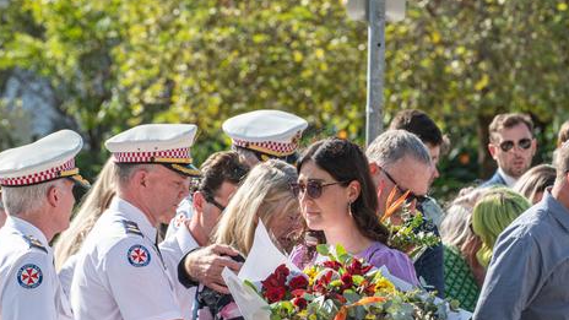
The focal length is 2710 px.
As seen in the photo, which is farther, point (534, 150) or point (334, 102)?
point (334, 102)

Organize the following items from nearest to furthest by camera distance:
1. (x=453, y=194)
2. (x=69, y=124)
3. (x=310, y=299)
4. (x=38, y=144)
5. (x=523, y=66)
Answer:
(x=310, y=299) → (x=38, y=144) → (x=523, y=66) → (x=453, y=194) → (x=69, y=124)

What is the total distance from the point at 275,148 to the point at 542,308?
9.78 feet

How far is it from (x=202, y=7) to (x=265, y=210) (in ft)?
74.6

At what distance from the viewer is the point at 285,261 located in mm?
9564

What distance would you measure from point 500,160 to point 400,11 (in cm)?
386

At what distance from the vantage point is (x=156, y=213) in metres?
10.8

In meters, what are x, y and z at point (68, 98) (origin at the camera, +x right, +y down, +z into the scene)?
(-4.93, -1.40, 61.85)

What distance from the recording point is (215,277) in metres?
10.9

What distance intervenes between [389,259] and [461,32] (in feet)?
69.6

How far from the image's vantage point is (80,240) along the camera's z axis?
12546mm

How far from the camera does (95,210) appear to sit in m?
12.3

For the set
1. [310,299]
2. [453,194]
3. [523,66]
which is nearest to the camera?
[310,299]

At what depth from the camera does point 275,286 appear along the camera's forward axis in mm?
9189

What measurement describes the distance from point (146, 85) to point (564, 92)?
10253 millimetres

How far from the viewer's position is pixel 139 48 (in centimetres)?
3615

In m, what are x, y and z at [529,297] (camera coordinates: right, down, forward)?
(1.08, 0.61, 11.99)

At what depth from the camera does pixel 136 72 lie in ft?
120

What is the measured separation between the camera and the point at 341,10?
104ft

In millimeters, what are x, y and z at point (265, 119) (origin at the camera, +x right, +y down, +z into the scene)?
(-105, -224, 15050)

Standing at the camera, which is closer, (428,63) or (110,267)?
(110,267)

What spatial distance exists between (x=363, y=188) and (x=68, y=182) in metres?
1.19

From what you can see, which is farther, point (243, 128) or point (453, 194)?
point (453, 194)
